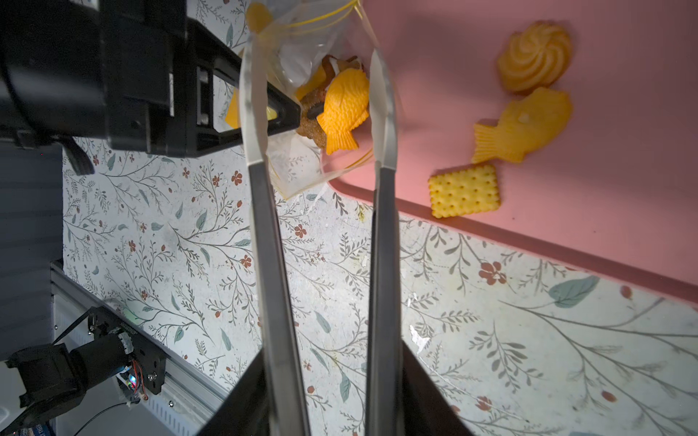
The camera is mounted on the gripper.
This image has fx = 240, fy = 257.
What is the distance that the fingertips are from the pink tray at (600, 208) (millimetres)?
Roughly 193 millimetres.
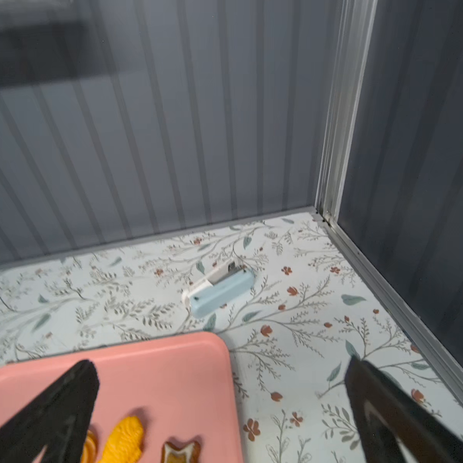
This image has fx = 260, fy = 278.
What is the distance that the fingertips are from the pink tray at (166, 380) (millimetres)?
Roughly 243 millimetres.
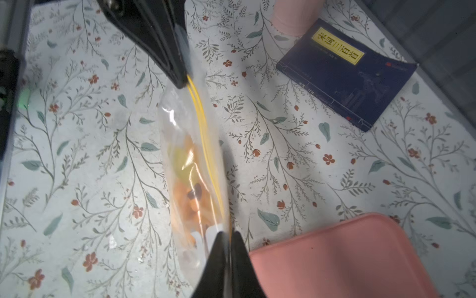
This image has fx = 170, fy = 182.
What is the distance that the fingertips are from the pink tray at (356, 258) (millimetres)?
Roughly 205 millimetres.
